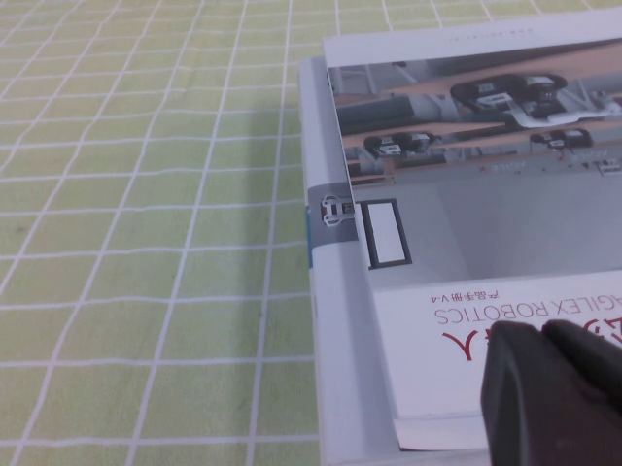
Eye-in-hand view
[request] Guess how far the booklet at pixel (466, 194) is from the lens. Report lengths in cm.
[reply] 27.4 cm
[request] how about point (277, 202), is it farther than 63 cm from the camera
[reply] no
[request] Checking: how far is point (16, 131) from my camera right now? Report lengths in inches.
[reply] 18.0 in
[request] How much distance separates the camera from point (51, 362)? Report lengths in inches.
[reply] 11.3 in
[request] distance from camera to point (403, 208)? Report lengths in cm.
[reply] 26.5 cm
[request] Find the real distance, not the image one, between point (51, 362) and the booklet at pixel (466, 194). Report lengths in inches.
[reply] 8.4 in
